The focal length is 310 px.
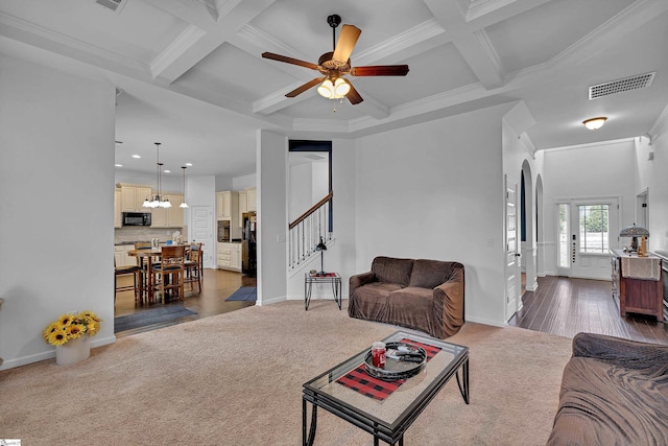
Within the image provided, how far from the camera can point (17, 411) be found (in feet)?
7.33

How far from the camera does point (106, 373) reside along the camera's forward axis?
2801 mm

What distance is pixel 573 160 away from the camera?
7809 mm

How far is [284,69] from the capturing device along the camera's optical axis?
3.42m

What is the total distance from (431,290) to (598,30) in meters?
3.14

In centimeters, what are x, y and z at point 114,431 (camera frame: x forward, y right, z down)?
(202, -141, 134)

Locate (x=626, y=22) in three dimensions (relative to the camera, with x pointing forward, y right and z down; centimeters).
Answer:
(261, 243, -166)

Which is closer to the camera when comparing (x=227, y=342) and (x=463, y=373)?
(x=463, y=373)

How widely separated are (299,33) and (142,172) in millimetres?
8027

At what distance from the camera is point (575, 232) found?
7.89m

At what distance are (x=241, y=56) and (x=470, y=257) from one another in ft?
12.4

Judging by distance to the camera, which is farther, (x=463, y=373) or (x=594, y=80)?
(x=594, y=80)

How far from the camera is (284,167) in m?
5.50

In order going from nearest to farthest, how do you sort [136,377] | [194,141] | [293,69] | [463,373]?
[463,373] < [136,377] < [293,69] < [194,141]

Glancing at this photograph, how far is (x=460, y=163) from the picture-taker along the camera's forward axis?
4477mm

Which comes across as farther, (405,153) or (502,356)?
(405,153)

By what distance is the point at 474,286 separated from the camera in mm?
4336

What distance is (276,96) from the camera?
4.20 m

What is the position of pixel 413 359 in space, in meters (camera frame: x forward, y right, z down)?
(2.10, 0.53, 0.91)

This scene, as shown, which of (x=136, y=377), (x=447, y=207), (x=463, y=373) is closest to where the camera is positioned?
(x=463, y=373)

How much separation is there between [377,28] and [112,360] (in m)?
4.02

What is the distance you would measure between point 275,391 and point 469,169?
3.67 m

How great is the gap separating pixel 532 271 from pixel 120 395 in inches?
274
